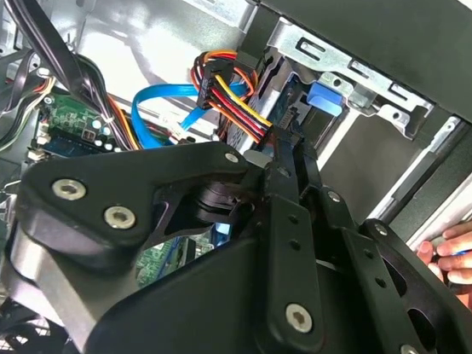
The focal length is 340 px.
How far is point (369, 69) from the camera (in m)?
0.144
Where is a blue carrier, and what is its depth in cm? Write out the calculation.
Location: (322, 97)
Edges: (308, 91), (341, 106)
Span in the image = sqrt((341 - 308)^2 + (106 - 91)^2) = 36 px
Actual span: about 1.7 cm
Distance = focal length * actual span / span in the image = 340 * 1.7 / 36 = 16.1 cm
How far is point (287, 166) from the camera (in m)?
0.132
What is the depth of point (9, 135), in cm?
30.2
